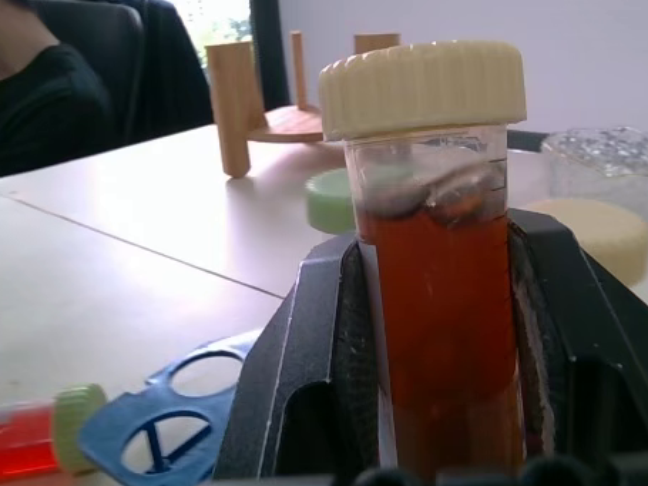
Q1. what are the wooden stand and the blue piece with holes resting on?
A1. a white table

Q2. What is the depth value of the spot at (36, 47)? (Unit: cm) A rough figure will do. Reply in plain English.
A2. Maybe 98 centimeters.

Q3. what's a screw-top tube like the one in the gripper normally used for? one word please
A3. storage

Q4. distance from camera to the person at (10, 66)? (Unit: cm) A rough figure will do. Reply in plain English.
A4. About 97 centimeters.

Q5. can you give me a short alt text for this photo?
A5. robot gripper holding a capped tube of reddish liquid

